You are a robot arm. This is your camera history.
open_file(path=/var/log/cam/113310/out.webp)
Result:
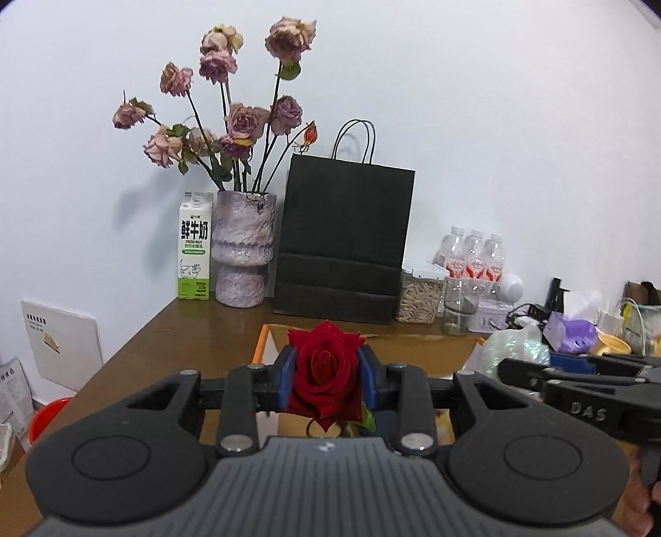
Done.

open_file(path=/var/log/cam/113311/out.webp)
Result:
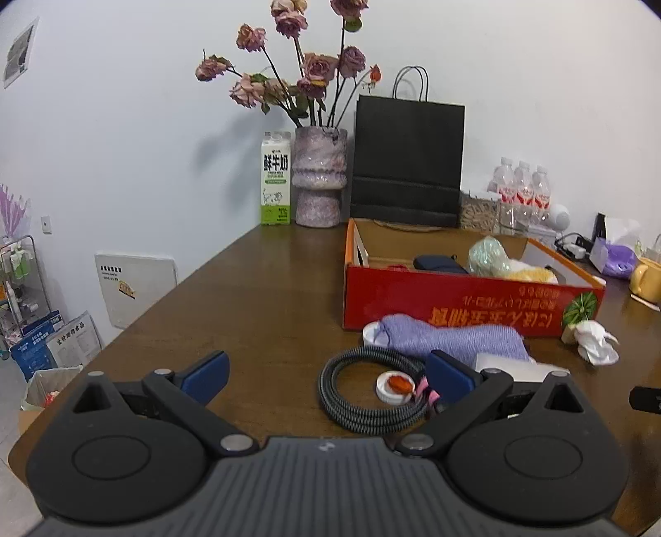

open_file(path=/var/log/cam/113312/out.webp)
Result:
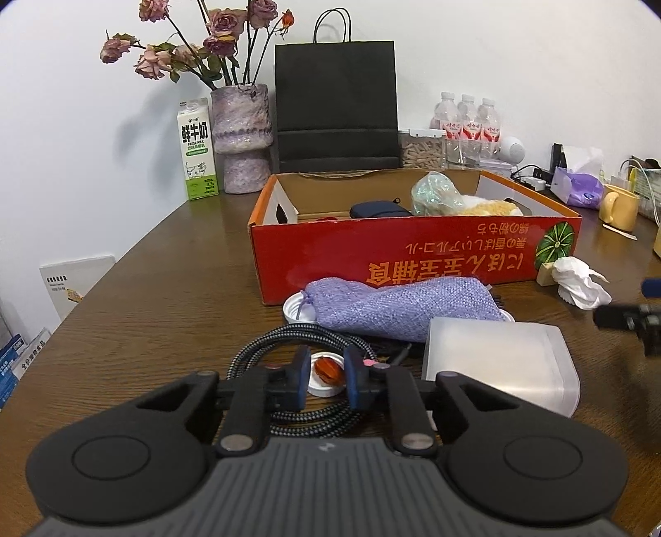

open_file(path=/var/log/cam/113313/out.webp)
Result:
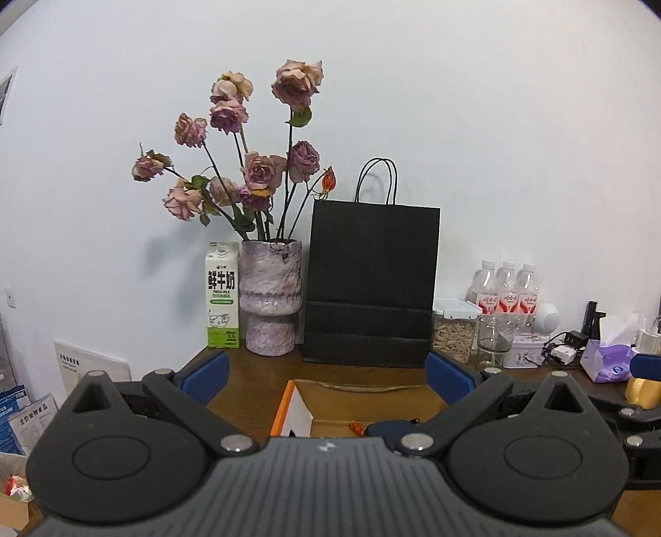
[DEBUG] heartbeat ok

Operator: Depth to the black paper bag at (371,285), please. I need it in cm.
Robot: 60.2
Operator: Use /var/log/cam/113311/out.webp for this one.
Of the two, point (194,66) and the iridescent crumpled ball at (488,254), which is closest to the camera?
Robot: iridescent crumpled ball at (488,254)
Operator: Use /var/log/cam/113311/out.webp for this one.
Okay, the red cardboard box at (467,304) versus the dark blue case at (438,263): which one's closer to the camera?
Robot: red cardboard box
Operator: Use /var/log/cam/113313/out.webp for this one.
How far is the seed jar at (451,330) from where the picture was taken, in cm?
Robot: 60.4
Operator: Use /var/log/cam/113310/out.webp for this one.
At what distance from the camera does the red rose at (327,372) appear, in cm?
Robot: 13.3
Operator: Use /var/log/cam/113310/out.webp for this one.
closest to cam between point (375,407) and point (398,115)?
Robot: point (375,407)
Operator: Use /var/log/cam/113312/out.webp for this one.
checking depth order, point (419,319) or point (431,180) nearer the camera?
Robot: point (419,319)
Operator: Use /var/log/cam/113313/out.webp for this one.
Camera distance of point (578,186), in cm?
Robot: 62.7
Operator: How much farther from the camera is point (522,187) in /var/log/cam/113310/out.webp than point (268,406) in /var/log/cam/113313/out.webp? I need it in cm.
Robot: 25.7
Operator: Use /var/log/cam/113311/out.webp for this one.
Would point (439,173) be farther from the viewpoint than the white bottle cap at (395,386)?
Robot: Yes.
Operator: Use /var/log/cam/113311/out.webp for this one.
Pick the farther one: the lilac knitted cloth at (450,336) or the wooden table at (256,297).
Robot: wooden table
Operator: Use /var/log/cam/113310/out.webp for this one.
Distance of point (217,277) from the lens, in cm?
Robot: 67.1
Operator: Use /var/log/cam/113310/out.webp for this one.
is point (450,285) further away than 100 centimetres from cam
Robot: No.
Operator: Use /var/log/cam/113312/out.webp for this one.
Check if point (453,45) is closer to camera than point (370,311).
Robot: No.
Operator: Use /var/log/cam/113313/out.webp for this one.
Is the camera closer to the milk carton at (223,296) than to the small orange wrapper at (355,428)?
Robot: No.
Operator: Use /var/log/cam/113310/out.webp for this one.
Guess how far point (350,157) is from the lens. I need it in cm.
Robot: 67.9
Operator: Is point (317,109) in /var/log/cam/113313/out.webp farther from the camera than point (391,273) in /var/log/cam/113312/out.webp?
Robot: Yes.
